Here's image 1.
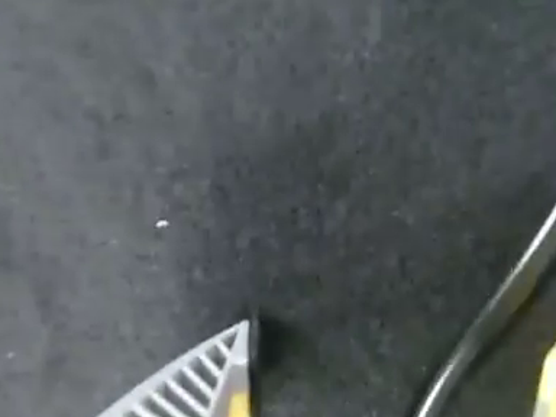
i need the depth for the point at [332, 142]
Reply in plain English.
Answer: In this image, the depth of the point at [332, 142] is roughly 10.9 cm.
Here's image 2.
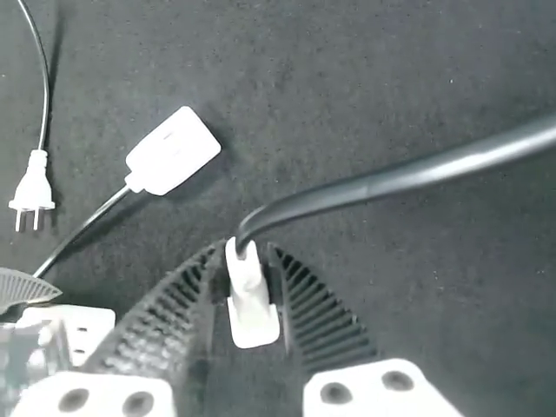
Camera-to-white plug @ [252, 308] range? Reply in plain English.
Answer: The estimated depth of the white plug @ [252, 308] from the camera is 12.4 cm.
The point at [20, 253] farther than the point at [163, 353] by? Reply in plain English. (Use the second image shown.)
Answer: How much farther the point at [20, 253] is than the point at [163, 353] from the camera: 16.8 cm.
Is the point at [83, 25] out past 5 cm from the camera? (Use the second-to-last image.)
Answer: Yes.
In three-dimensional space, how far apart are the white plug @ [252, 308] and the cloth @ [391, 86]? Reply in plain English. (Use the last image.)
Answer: Straight-line distance, the white plug @ [252, 308] to the cloth @ [391, 86]: 16.3 cm.
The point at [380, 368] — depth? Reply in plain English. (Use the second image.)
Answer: The picture puts the point at [380, 368] at a depth of 7.9 cm.
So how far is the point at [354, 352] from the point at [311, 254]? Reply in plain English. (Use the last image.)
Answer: A straight line from the point at [354, 352] to the point at [311, 254] would be 13.8 cm long.
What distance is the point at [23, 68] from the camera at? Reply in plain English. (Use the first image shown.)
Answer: Along the camera's viewing axis, the point at [23, 68] is 11.0 cm out.
